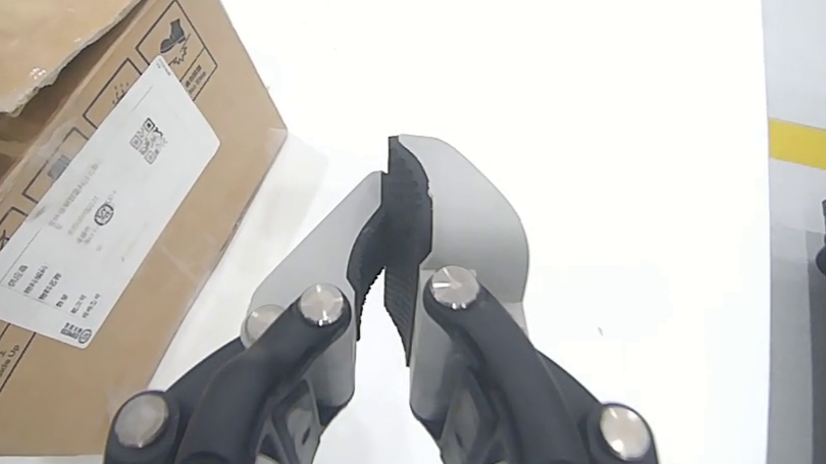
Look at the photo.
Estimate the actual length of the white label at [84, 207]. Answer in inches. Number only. 4.9
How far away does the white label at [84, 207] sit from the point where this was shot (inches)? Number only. 8.2
